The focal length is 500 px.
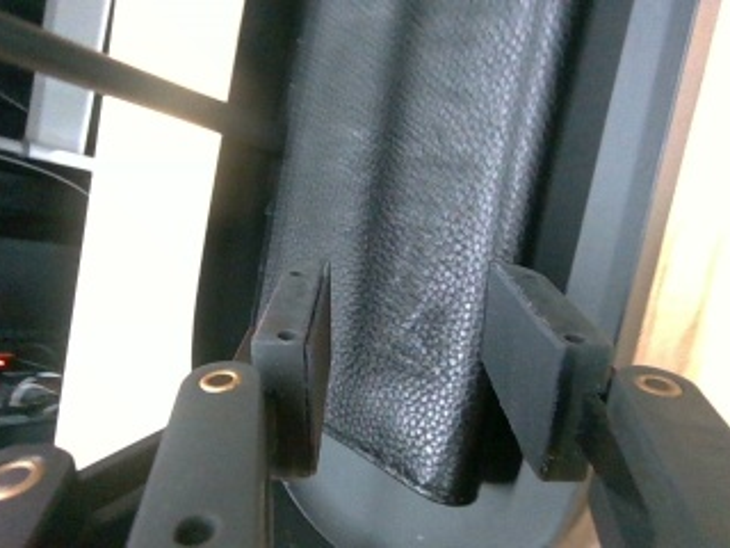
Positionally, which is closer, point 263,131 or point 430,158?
point 430,158

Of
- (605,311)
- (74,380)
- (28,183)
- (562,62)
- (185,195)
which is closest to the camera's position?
(605,311)

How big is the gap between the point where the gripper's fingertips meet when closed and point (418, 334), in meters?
0.035

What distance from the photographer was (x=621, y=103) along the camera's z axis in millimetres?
123

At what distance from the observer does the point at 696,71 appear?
4.66 inches

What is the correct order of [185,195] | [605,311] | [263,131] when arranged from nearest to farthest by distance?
[605,311]
[263,131]
[185,195]

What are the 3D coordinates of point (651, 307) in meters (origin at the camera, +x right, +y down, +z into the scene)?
(0.073, 0.008, 0.127)

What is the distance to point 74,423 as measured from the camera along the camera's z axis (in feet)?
1.189

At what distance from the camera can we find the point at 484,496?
5.80 inches

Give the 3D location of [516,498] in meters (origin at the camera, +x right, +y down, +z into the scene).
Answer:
(0.041, 0.061, 0.134)

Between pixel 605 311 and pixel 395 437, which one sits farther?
pixel 395 437

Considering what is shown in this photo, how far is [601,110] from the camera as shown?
0.127 meters

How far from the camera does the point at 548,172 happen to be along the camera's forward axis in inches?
5.26

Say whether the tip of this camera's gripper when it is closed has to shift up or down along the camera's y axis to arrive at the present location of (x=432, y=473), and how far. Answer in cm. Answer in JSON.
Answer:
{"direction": "down", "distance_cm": 5.0}

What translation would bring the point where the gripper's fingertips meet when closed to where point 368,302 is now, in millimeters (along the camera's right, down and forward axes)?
(-8, 2, 47)

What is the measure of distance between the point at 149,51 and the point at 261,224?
19.0 cm

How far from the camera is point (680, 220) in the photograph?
124mm

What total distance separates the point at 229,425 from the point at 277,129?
162 millimetres

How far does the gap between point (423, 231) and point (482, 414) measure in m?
0.054

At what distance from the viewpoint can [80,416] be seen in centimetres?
35.5

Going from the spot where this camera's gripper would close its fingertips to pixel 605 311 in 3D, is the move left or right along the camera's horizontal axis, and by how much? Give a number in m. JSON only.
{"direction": "right", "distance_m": 0.042}

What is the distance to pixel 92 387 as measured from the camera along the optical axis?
344 millimetres

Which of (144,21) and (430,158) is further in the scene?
(144,21)

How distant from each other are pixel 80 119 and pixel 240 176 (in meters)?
1.282

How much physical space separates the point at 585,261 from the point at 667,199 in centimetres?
3.2

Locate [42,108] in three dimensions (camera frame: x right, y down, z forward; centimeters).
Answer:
(-79.0, -40.5, 119.6)

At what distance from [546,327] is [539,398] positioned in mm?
12
